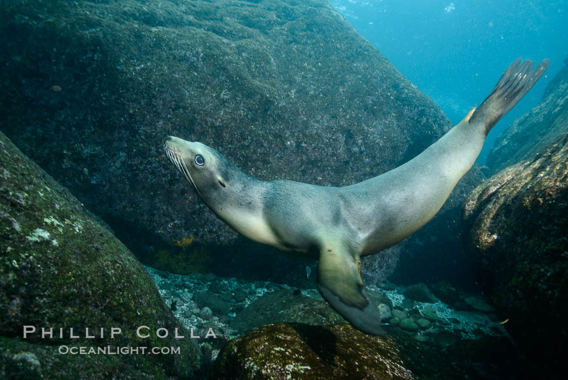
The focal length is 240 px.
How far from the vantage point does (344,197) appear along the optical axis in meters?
2.80

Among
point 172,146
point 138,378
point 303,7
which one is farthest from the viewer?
point 303,7

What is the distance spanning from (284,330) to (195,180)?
1.75m

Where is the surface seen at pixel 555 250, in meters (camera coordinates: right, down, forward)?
(2.35, 0.52, 2.06)

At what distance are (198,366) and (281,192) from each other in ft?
6.26

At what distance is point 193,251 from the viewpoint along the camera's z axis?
13.0 feet

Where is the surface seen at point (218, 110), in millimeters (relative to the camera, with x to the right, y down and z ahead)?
(-1185, -1445, 4309)

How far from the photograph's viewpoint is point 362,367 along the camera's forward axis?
156cm

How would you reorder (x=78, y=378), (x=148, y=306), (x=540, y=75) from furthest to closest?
(x=540, y=75)
(x=148, y=306)
(x=78, y=378)

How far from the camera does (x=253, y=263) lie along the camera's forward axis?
165 inches

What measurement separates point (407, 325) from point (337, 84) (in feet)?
17.0

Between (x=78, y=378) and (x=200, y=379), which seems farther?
(x=200, y=379)

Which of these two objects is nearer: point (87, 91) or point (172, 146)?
point (172, 146)

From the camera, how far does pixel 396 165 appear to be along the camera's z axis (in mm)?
5422

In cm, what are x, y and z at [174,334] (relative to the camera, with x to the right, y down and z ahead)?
(-97, 128, 211)

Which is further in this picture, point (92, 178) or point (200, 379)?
point (92, 178)

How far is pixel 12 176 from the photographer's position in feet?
4.97

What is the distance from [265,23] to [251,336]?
8.04 metres

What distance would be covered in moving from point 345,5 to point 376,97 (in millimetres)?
41334

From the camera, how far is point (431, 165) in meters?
2.93

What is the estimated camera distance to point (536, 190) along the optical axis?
249 centimetres

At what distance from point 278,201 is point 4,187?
6.71 ft

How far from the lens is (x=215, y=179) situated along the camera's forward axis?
2.59 meters
